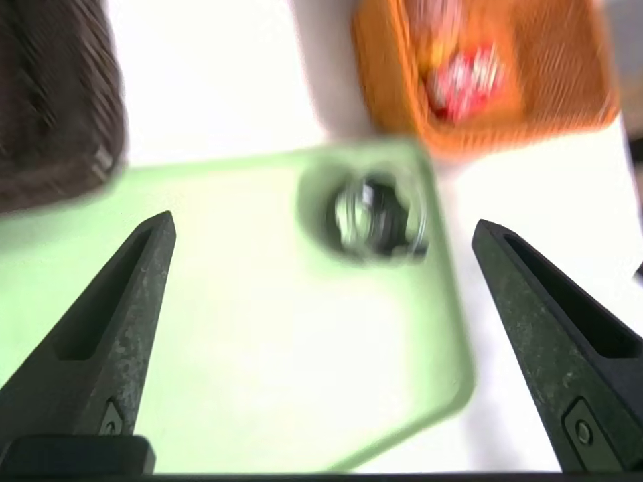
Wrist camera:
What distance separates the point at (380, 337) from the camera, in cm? That's 38.6 centimetres.
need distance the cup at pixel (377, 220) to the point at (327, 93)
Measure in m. Roughly 0.128 metres.
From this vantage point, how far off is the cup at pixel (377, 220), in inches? Roughly 13.9 inches.
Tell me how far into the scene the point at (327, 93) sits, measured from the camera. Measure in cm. Looks like 38.9 centimetres.
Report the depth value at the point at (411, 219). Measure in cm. It's about 36.5 centimetres away.
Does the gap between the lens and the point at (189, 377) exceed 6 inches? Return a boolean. True
